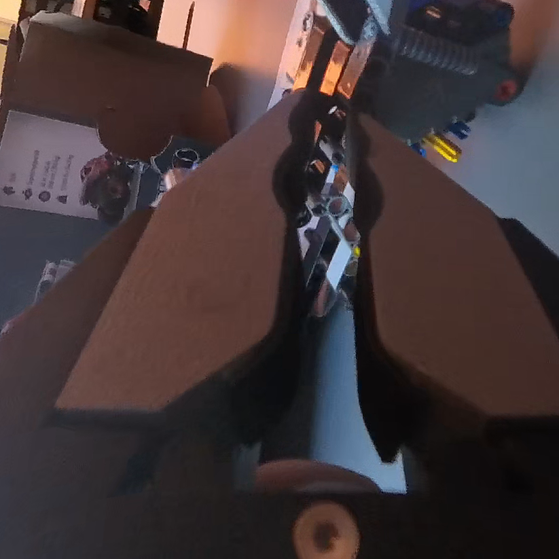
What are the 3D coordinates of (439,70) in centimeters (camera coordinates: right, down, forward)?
(4.3, -5.6, 13.3)

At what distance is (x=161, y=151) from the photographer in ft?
1.10

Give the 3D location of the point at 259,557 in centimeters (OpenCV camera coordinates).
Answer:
(-0.1, 2.3, 5.6)

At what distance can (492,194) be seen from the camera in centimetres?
16.1

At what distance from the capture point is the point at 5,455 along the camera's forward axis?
6.9 cm

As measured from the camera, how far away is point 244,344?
76mm

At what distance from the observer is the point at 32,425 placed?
0.235 ft

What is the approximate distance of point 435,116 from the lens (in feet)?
0.47

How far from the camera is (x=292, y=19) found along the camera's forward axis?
304 mm

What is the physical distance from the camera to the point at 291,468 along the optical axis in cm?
17.2

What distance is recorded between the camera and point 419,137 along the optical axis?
0.15 metres
